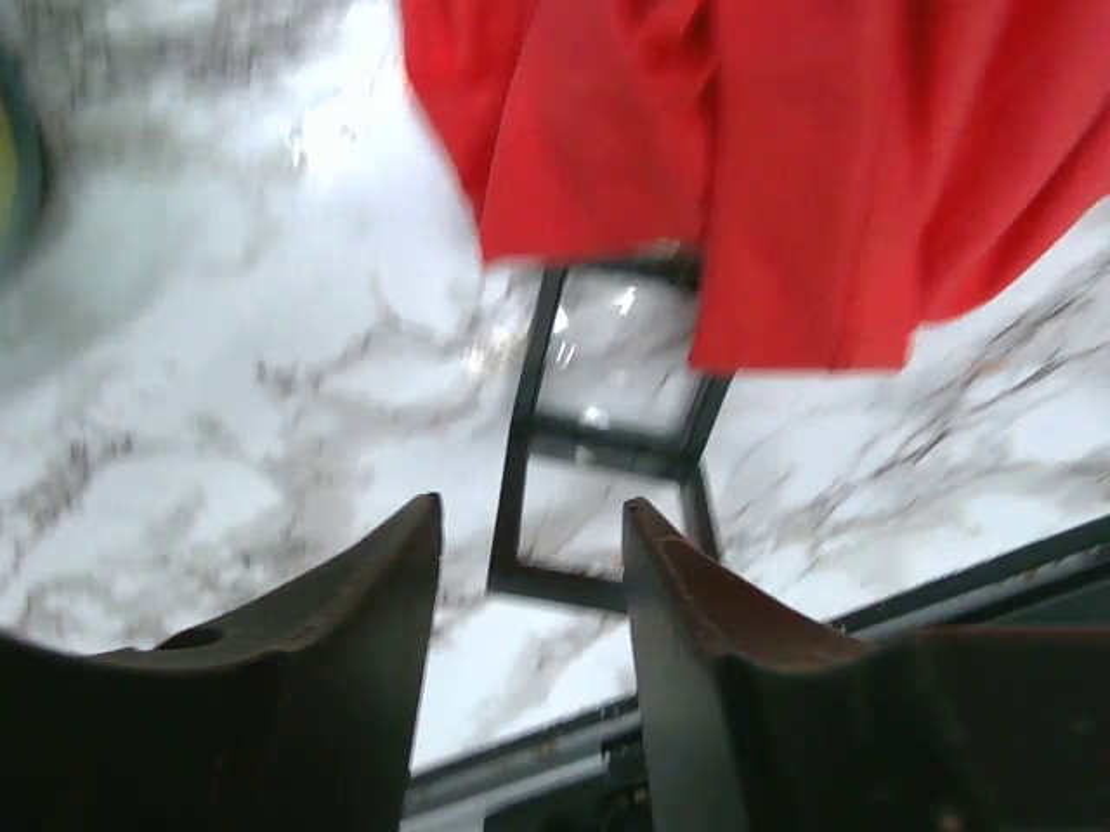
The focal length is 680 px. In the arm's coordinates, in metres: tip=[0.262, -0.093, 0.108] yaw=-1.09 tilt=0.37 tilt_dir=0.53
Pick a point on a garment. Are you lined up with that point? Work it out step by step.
Garment: pixel (864, 163)
Going straight down, the gripper lands at: (545, 350)
Offset right in the picture: about 0.077 m
Offset up in the picture: about 0.066 m
Picture right, in the arm's axes = (cos(yaw), sin(yaw)) = (cos(-1.09), sin(-1.09)) = (0.462, -0.887)
Picture up, in the arm's axes = (-sin(yaw), cos(yaw)) = (0.887, 0.462)
Move = offset right * picture right + offset up * picture up = 0.077 * (0.462, -0.887) + 0.066 * (0.887, 0.462) = (0.094, -0.038) m
Goal = tip + move = (0.262, -0.093) + (0.094, -0.038) = (0.356, -0.131) m
Distance to move = sqrt(0.094^2 + (-0.038)^2) = 0.101 m
Lined up (within 0.02 m)? 0.101 >= 0.02, so no
